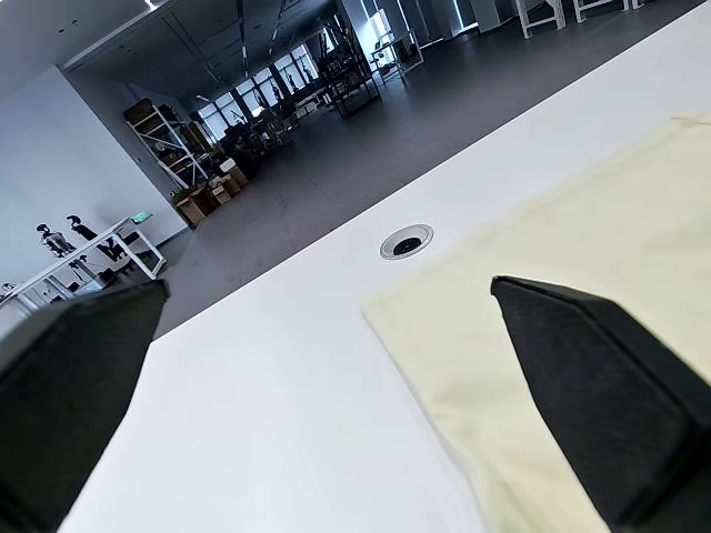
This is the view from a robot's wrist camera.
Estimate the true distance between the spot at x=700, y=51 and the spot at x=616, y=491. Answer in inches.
Roughly 23.1 inches.
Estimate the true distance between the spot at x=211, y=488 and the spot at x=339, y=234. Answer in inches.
Roughly 13.2 inches.
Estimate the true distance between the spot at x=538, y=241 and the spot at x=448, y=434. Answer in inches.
Roughly 7.1 inches.
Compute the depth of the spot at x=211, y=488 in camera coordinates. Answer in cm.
Roughly 25.1 centimetres.
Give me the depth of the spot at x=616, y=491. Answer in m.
Roughly 0.054 metres.
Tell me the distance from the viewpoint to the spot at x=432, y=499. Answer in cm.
Roughly 17.7 centimetres.
